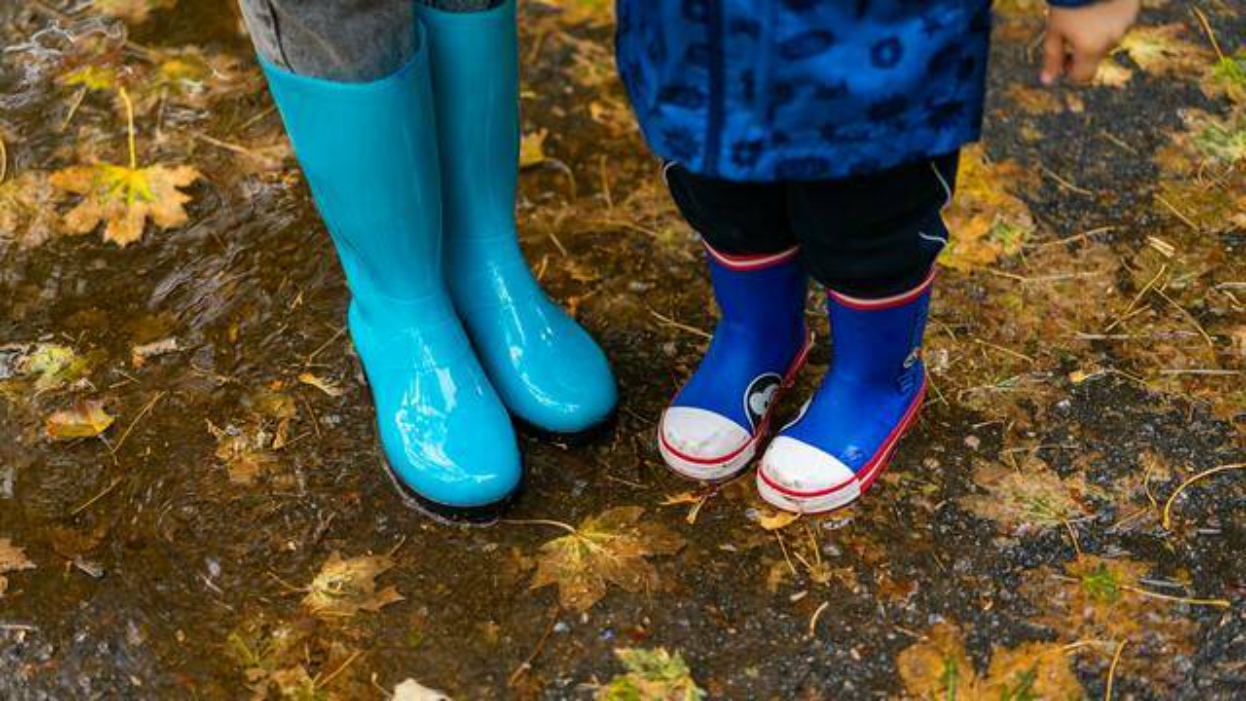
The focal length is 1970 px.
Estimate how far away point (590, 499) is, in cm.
149.5
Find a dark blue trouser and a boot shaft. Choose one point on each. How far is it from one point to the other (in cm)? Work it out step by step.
Dark blue trouser: at (830, 222), depth: about 130.5 cm
Boot shaft: at (370, 174), depth: about 134.6 cm
Gap across the image: about 31.2 cm
Depth gap = 134.6 - 130.5 = 4.1 cm
Distance = sqrt(gap across the image^2 + depth gap^2) = sqrt(31.2^2 + 4.1^2) = 31.5 cm
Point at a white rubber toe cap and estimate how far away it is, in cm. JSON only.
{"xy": [805, 478], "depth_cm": 145.7}
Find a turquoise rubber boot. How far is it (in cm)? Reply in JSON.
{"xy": [402, 283], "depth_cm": 143.1}
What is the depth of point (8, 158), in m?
1.82
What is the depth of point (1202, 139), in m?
1.82
